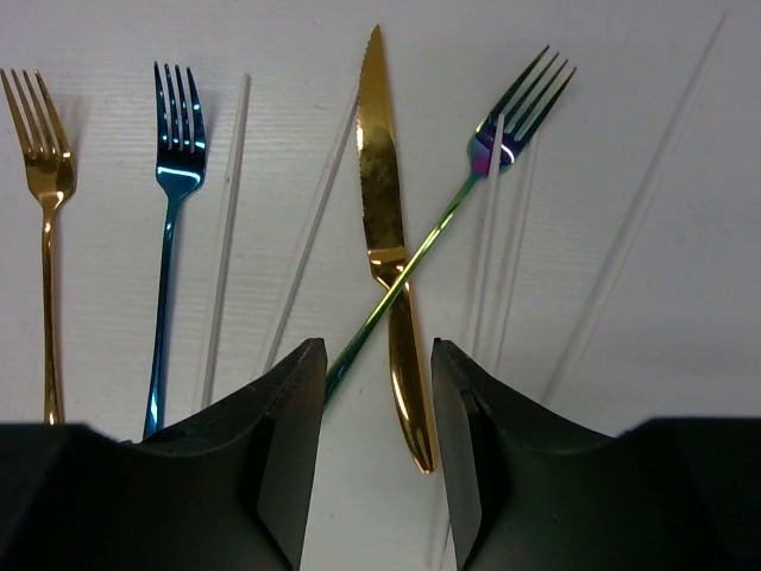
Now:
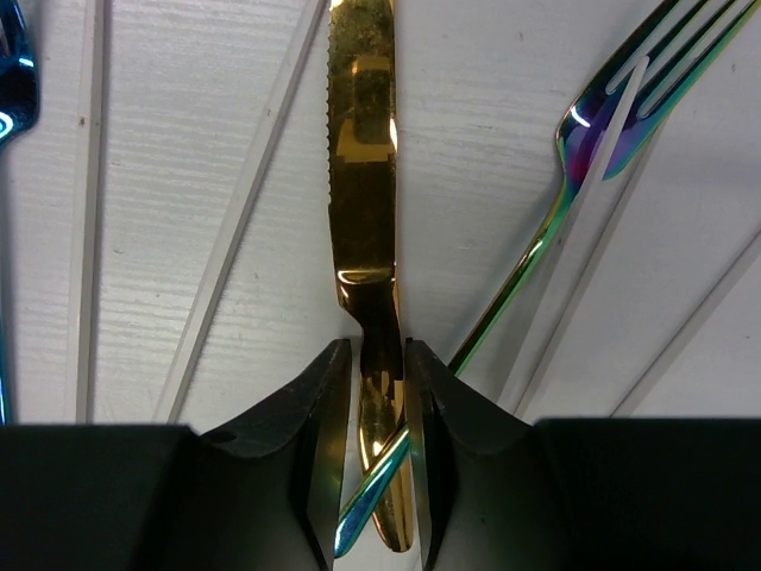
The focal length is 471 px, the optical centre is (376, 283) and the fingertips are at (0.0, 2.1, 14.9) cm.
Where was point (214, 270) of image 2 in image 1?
[295, 265]
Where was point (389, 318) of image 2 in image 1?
[403, 284]
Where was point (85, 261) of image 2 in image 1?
[220, 263]
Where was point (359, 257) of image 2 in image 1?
[382, 244]
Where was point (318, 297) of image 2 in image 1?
[358, 279]
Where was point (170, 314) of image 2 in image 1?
[267, 297]
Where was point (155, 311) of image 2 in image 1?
[258, 295]
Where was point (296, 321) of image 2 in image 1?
[345, 296]
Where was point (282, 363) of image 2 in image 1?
[337, 327]
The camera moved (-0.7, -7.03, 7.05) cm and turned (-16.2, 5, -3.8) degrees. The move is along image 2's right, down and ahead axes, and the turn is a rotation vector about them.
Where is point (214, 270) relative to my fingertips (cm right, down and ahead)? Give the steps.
Match in image 1: (295, 265)
Lens distortion: small
Without the rotation = (295, 265) rotated by (16.2, -5, 3.8) degrees = (252, 117)
Disparity in y = 117 - 270 = -153 px
Pixels from centre = 117 - 283 = -166 px
Depth = (focal length × move down - pixels from centre × move ahead) / disparity = (471 × (-7.03) - (-166) × 7.05) / (-153) = (-3311.13 - (-1170.3)) / (-153) = -2140.83 / (-153) = 14.0 cm
Right of the camera = (x - centre x) × depth / focal length = (214 - 376) × 14.0 / 471 = -4.8 cm
Down from the camera = (y - centre y) × depth / focal length = (270 - 283) × 14.0 / 471 = -0.4 cm
Offset = (right, down, depth) - fingertips = (-4.8, -0.4, 14.0) - (0.0, 2.1, 14.9) = (-4.8, -2.5, -0.9) cm
Between the fingers? no
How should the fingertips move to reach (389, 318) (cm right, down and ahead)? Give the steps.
Match in image 1: (403, 284)
Lens distortion: small
Without the rotation = (403, 284) rotated by (16.2, -5, 3.8) degrees = (366, 148)
Disparity in y = 148 - 318 = -170 px
Pixels from centre = 148 - 283 = -135 px
Depth = (focal length × move down - pixels from centre × move ahead) / disparity = (471 × (-7.03) - (-135) × 7.05) / (-170) = (-3311.13 - (-951.75)) / (-170) = -2359.38 / (-170) = 13.9 cm
Right of the camera = (x - centre x) × depth / focal length = (389 - 376) × 13.9 / 471 = 0.4 cm
Down from the camera = (y - centre y) × depth / focal length = (318 - 283) × 13.9 / 471 = 1.0 cm
Offset = (right, down, depth) - fingertips = (0.4, 1.0, 13.9) - (0.0, 2.1, 14.9) = (0.4, -1.1, -1.0) cm
Between the fingers? maybe
